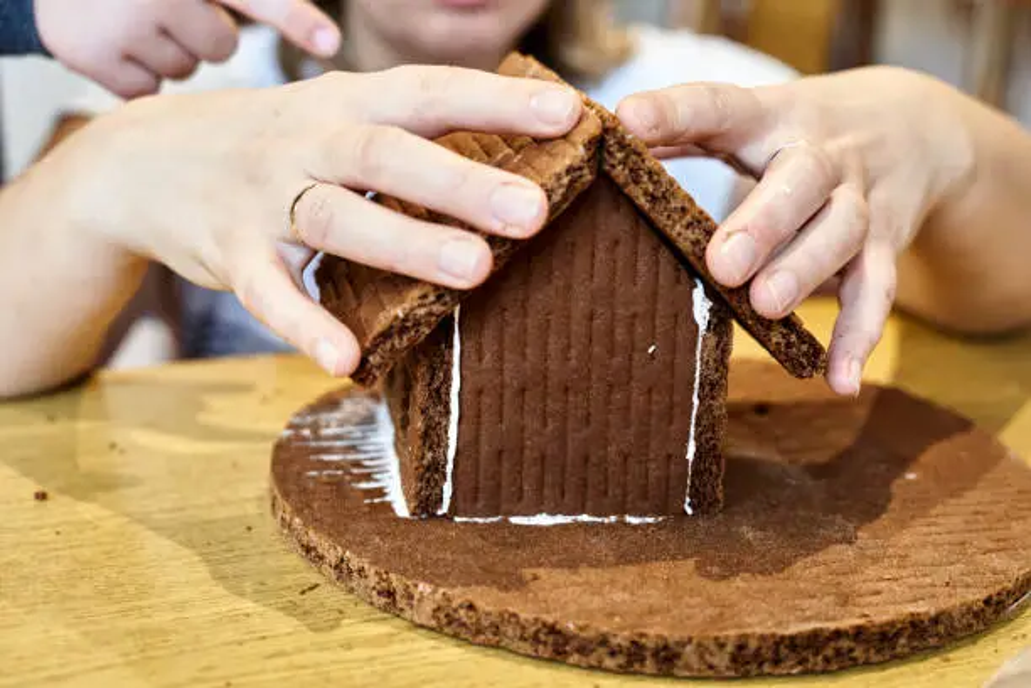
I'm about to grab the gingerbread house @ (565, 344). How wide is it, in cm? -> 12.5cm
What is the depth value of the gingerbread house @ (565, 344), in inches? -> 22.6in
